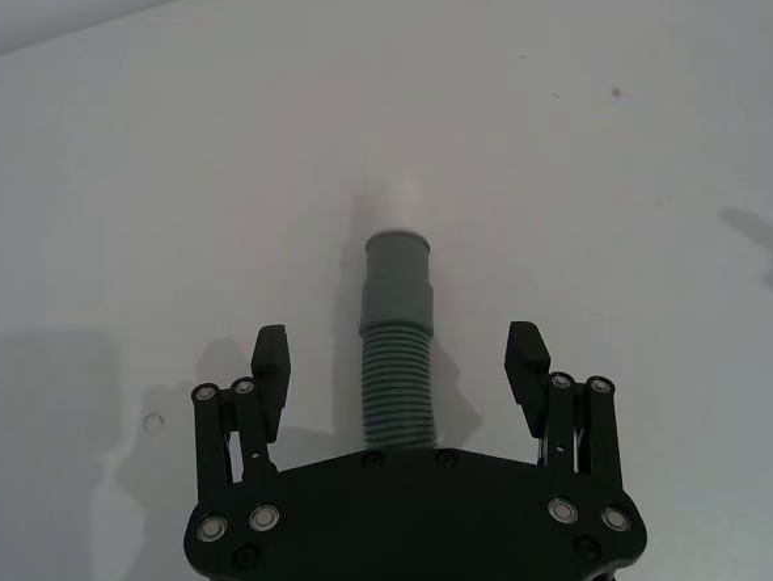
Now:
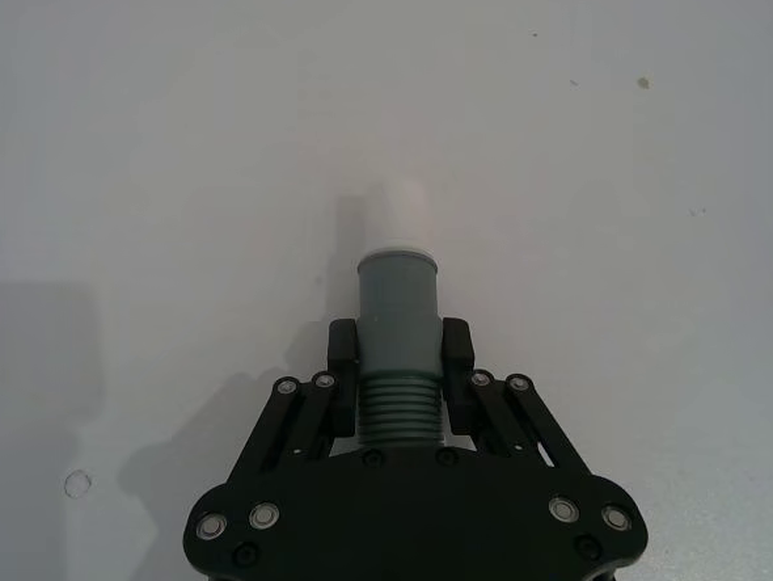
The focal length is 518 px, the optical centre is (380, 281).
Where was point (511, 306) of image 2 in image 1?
[496, 283]
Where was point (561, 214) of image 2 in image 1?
[537, 209]
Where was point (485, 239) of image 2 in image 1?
[473, 231]
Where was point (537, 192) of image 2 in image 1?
[516, 192]
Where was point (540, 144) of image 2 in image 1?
[518, 154]
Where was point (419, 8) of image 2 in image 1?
[416, 49]
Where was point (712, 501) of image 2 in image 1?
[667, 434]
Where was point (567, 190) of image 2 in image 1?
[542, 189]
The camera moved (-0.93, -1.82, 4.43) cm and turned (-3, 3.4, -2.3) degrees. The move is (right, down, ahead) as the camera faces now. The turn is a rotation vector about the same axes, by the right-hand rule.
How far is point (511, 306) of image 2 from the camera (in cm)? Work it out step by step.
Same point in image 1: (496, 283)
Lens distortion: small
Without the rotation = (496, 283) rotated by (3, -3.4, 2.3) degrees = (465, 260)
Parallax in x = 465 - 511 = -46 px
Pixels from centre = 465 - 380 = 85 px
Depth = (focal length * move right - pixels from centre * move ahead) / parallax = (518 * (-0.93) - 85 * 4.43) / (-46) = (-481.74 - 376.55) / (-46) = -858.29 / (-46) = 18.7 cm
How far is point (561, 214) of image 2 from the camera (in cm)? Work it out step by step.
Same point in image 1: (537, 209)
Lens distortion: small
Without the rotation = (537, 209) rotated by (3, -3.4, 2.3) degrees = (508, 188)
Parallax in x = 508 - 561 = -53 px
Pixels from centre = 508 - 380 = 128 px
Depth = (focal length * move right - pixels from centre * move ahead) / parallax = (518 * (-0.93) - 128 * 4.43) / (-53) = (-481.74 - 567.04) / (-53) = -1048.78 / (-53) = 19.8 cm
